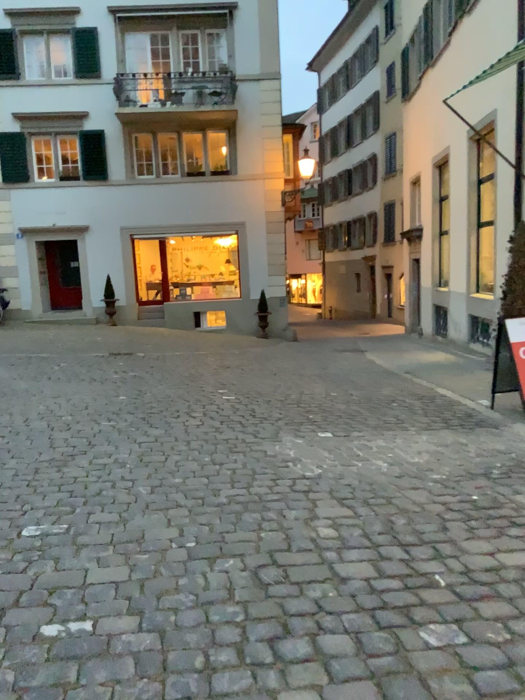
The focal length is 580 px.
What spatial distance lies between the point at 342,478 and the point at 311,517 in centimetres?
71

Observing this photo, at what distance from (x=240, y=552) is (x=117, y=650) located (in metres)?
0.84

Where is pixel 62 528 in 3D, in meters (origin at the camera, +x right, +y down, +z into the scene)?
(-1.04, 0.97, 3.04)

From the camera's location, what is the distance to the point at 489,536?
299 cm

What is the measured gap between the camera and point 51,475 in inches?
150

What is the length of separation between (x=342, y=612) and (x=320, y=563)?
40cm

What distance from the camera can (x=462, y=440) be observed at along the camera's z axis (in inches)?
190

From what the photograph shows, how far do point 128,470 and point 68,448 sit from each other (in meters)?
0.73

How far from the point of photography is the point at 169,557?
2703mm

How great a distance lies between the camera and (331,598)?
2346 mm

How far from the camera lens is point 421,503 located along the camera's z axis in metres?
3.43

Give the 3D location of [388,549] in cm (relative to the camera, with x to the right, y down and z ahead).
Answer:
(62, 101, 281)

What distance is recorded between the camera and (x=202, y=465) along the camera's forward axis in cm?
409

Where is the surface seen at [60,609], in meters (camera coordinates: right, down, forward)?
(-0.79, 1.05, 2.27)

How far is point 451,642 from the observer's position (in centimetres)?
207

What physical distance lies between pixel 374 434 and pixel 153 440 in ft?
6.15

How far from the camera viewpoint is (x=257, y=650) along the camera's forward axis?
201cm
